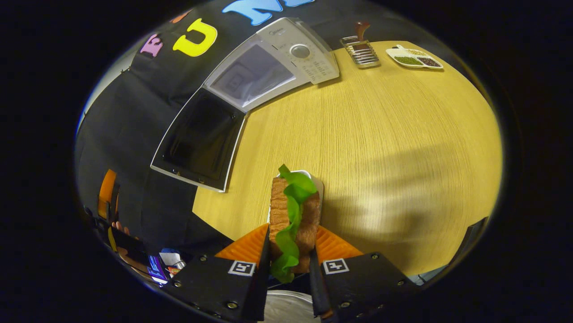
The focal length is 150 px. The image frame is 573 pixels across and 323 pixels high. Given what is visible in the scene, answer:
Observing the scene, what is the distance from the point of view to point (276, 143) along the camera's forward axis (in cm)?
33.9

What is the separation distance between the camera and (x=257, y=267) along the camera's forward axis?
0.221 ft

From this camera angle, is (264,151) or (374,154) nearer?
(374,154)

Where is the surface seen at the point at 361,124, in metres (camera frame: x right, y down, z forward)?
(0.134, -0.081, 0.223)

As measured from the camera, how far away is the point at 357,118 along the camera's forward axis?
0.233 meters

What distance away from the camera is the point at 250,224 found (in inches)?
11.32

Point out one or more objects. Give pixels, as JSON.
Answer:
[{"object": "white microwave oven", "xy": [286, 50]}]

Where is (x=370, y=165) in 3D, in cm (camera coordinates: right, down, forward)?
(12.5, 0.2, 18.9)

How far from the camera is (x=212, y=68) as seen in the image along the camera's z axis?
0.578m

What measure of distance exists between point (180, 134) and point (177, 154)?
2.49 inches

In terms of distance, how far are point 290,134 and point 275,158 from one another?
0.071 meters

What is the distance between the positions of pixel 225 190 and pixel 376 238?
405mm

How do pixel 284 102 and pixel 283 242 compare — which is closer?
pixel 283 242

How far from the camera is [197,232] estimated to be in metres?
0.814

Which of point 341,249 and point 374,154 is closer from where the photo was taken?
point 341,249

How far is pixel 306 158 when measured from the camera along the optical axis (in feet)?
0.878

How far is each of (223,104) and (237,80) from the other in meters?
0.108

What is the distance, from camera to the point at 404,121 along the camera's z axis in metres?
0.170
